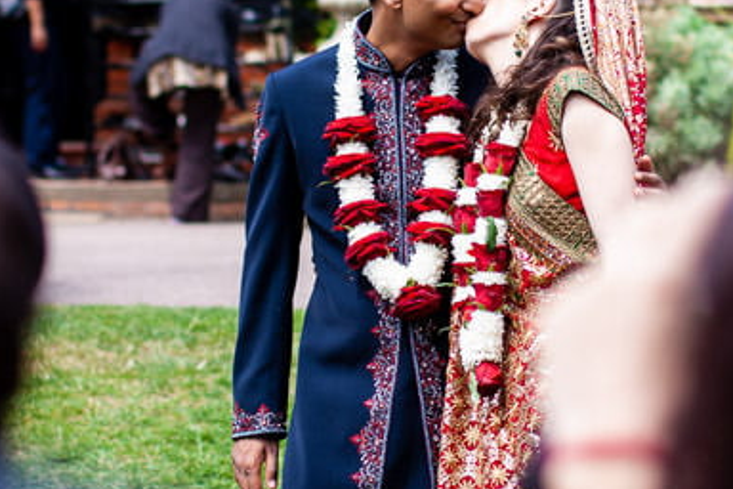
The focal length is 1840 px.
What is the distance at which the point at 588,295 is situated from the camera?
123 cm

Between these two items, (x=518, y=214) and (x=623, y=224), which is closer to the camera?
(x=623, y=224)

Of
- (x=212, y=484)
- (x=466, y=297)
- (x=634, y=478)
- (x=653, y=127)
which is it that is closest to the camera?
(x=634, y=478)

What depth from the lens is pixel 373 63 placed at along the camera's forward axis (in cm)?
387

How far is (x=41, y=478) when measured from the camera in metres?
6.08

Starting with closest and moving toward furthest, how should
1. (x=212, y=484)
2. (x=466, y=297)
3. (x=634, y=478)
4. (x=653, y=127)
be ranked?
(x=634, y=478) < (x=466, y=297) < (x=212, y=484) < (x=653, y=127)

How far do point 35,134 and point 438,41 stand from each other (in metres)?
10.6

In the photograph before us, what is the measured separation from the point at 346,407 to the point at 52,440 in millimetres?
3221

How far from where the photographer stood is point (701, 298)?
1.01 meters

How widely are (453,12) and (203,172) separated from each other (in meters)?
8.73

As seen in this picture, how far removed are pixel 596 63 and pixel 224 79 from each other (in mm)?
8930

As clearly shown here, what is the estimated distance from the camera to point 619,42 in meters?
3.66

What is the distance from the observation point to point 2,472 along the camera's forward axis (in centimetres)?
122

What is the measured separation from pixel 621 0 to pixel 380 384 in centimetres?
93

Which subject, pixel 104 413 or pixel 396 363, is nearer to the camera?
pixel 396 363

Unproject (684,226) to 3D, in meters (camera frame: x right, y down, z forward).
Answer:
(0.21, -0.01, 1.22)

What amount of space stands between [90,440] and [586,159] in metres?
3.58

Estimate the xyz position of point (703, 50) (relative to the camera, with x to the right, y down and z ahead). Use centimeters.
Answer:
(173, -100, 940)

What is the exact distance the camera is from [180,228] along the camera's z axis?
12460mm

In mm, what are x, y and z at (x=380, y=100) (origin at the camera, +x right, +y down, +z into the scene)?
(30, -302, 3859)

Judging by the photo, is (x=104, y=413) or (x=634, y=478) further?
(x=104, y=413)

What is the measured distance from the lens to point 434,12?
3822mm

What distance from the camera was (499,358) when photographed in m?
3.61
